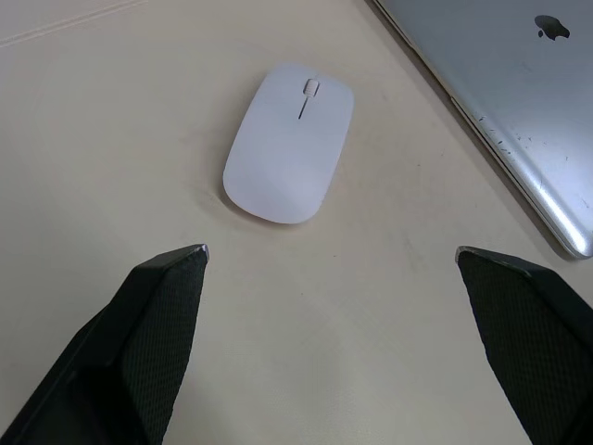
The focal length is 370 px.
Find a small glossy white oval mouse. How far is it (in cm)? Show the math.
Position in the image: (289, 141)
Edges: (240, 125), (337, 164)
Size in the image = sqrt((337 - 240)**2 + (164 - 125)**2) = 105 px
Actual size ~ 5.5 cm
Depth = focal length * actual size / size in the image = 370 * 5.5 / 105 = 19.4 cm
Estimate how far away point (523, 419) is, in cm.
7.2
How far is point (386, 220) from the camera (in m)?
0.195
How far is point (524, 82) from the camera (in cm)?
24.8
